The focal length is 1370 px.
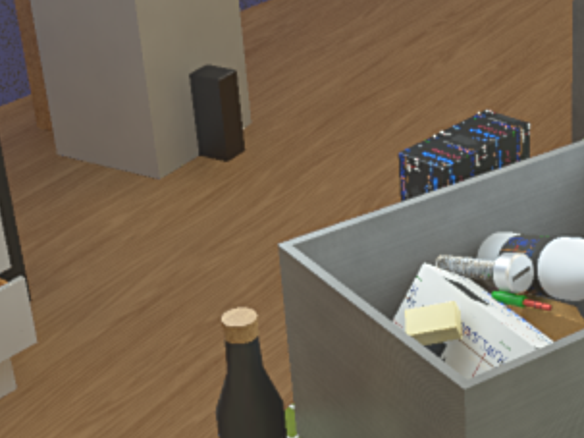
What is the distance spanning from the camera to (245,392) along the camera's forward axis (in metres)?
1.177

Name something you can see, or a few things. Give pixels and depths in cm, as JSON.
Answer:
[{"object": "block", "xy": [434, 323], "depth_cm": 123.6}, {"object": "bottle", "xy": [567, 265], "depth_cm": 126.5}]

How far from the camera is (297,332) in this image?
1319 millimetres

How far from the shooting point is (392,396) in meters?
1.178

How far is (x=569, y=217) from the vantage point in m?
1.469

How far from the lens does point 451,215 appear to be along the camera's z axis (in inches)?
54.40

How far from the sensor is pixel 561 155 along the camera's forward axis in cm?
142.9

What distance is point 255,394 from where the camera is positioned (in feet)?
3.868

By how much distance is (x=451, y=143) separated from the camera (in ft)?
4.879
